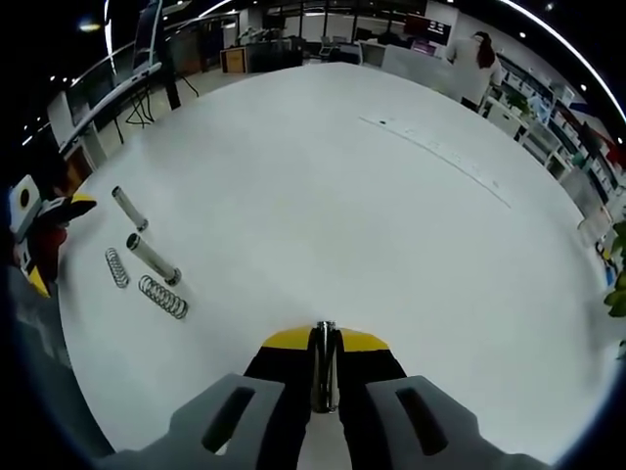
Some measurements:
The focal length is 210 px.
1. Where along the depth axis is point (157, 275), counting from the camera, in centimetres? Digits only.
13.9
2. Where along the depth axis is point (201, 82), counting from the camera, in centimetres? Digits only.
320.0
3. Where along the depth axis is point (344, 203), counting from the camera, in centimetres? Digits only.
19.2
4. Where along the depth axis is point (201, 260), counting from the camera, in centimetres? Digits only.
15.1
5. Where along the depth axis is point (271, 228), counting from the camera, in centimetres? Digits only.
17.2
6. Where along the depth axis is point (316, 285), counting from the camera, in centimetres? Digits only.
14.7
